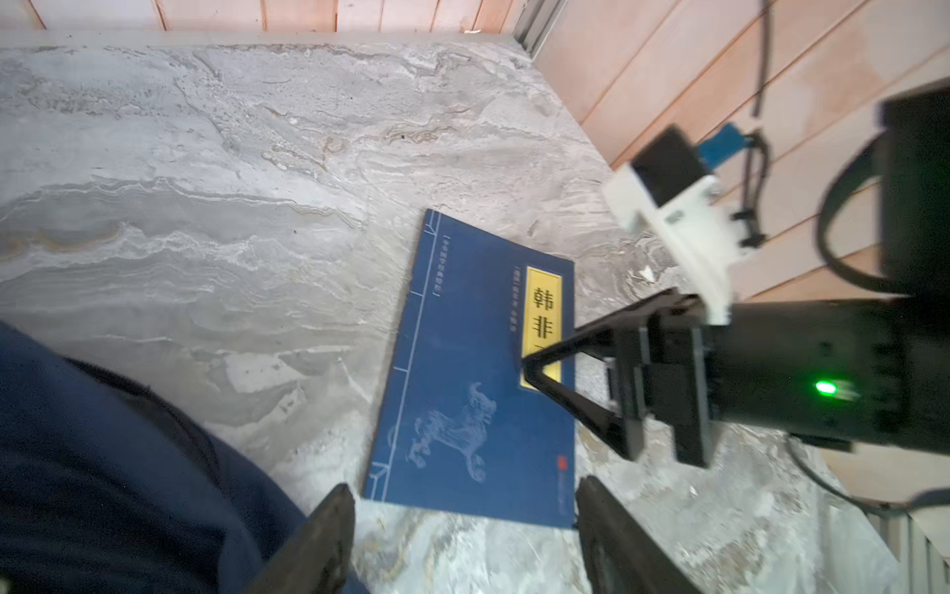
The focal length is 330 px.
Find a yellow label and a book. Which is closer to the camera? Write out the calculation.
Yellow label: at (542, 285), depth ≈ 27.0 cm
Book: at (473, 446), depth ≈ 20.3 cm
Depths: 20.3 < 27.0
Closer to the camera: book
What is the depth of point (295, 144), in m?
0.233
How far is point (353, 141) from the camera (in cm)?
25.6
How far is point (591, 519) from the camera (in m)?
0.083
